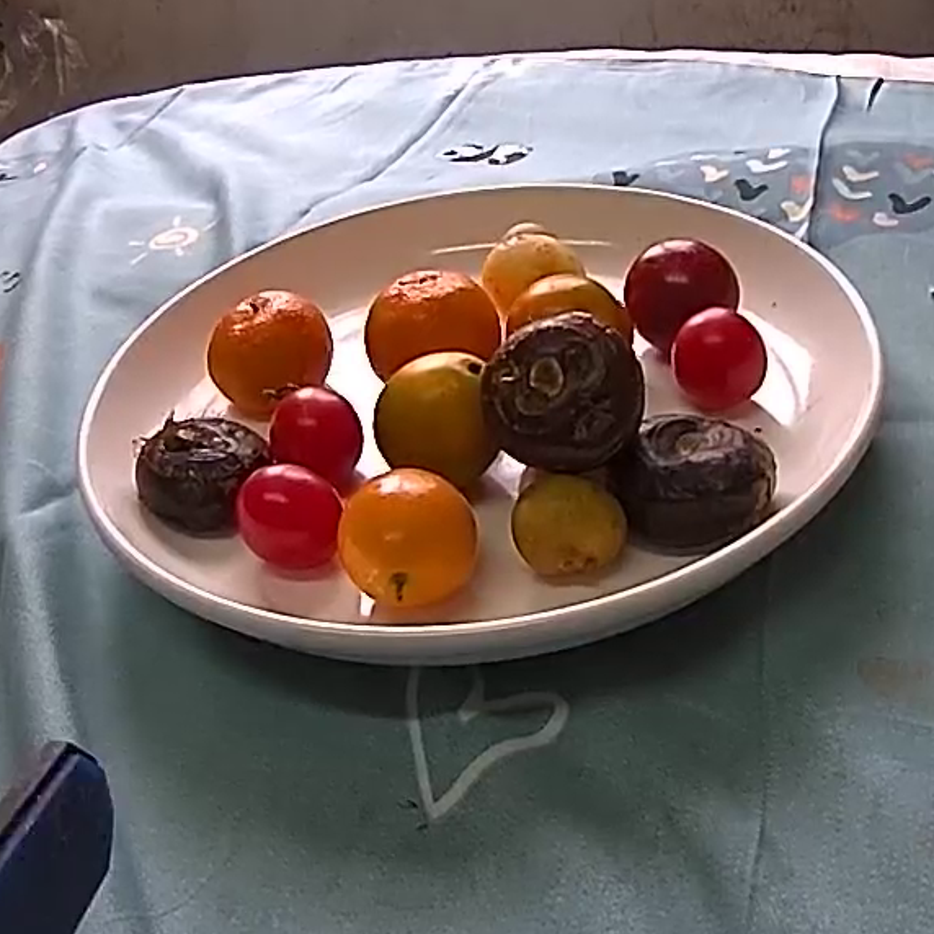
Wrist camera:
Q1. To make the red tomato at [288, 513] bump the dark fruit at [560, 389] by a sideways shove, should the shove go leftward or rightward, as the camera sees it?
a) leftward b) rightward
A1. b)

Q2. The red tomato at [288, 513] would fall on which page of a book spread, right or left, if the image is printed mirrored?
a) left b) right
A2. b)

